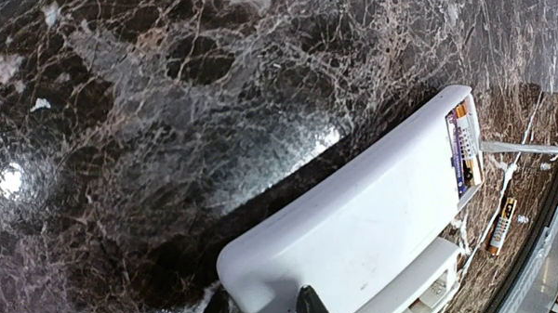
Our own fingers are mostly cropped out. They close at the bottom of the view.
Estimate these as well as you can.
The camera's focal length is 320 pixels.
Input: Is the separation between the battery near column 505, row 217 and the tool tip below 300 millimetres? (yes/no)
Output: yes
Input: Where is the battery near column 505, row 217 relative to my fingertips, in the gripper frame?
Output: 177 millimetres right / 41 millimetres down / 75 millimetres forward
